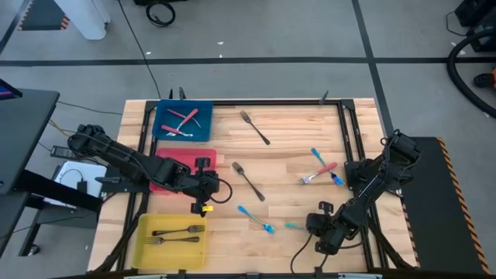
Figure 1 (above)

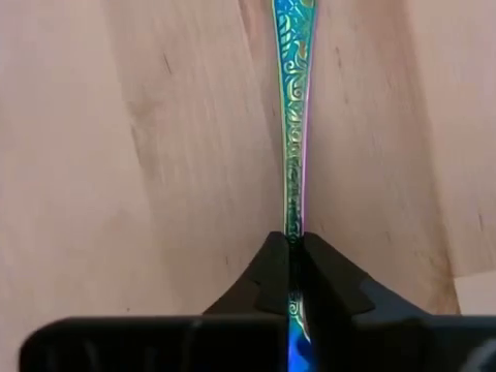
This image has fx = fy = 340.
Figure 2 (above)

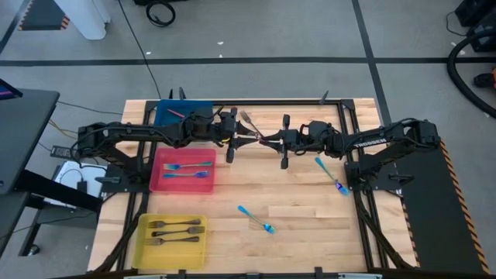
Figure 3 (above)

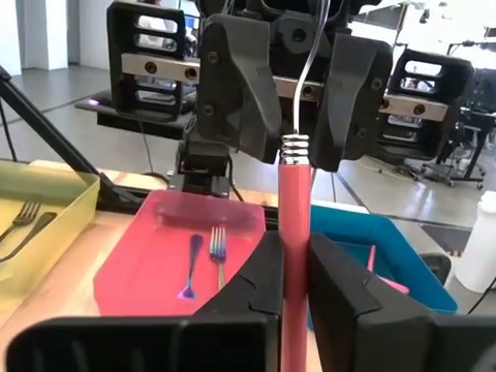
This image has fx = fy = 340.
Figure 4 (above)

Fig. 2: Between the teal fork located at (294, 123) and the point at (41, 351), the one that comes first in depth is the point at (41, 351).
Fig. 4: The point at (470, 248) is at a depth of 207.4 centimetres.
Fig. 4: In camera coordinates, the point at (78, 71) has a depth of 556.6 centimetres.
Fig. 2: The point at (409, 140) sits 8.7 centimetres from the camera.
